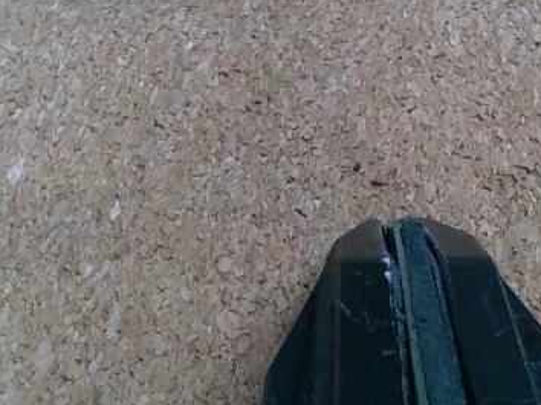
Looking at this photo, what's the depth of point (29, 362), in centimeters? 10.8 centimetres
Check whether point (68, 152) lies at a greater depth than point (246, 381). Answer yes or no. yes
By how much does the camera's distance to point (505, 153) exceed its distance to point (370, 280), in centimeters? 3.3 centimetres
